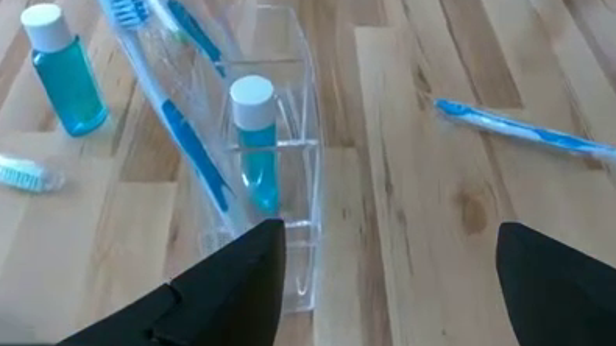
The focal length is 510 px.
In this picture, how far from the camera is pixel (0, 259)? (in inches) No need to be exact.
Approximately 12 in.
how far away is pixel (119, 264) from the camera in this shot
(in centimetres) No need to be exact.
Estimated at 31 cm.
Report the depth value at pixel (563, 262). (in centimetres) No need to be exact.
The camera is 8 cm from pixel (563, 262).
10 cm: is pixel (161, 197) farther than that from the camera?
yes
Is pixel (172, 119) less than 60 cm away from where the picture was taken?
yes
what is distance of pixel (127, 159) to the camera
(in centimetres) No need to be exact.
Maybe 36 cm.
